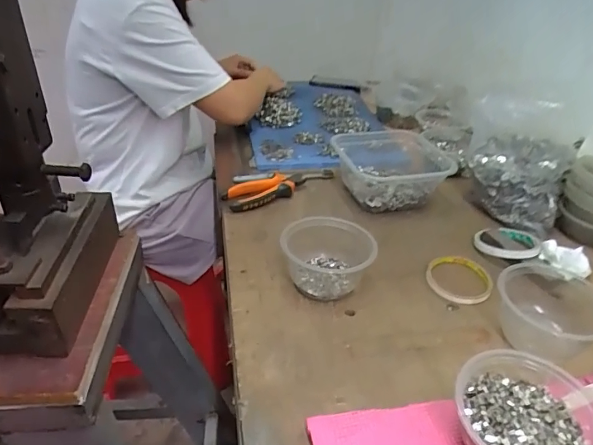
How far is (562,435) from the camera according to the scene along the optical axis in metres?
0.35

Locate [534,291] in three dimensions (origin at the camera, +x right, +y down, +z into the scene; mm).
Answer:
(302, 87, 558)

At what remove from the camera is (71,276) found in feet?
1.62

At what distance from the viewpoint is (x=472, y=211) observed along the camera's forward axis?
0.73 m

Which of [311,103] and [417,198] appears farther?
[311,103]

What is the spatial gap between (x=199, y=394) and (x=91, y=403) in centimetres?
47.4

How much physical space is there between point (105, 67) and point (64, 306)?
48.4cm

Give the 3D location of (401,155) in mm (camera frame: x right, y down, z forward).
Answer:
(204, -129, 852)

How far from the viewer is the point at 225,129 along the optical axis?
0.92 m

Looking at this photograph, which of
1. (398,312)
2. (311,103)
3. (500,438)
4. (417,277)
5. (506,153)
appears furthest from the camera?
(311,103)

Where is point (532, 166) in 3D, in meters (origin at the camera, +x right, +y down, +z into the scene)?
(0.361, -0.086, 0.673)

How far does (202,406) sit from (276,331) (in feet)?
1.91

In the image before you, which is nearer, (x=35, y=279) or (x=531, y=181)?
(x=35, y=279)

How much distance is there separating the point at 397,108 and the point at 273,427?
31.54 inches

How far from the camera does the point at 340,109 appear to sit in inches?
41.05

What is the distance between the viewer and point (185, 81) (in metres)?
0.80

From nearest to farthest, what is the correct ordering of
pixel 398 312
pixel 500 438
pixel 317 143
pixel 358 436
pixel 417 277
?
pixel 500 438 → pixel 358 436 → pixel 398 312 → pixel 417 277 → pixel 317 143

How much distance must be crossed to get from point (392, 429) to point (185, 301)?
971 millimetres

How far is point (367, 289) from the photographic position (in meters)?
0.56

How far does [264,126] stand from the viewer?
0.96 metres

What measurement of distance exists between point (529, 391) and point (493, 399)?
0.04 m

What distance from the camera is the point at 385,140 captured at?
2.717 ft

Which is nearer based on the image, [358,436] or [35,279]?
[358,436]
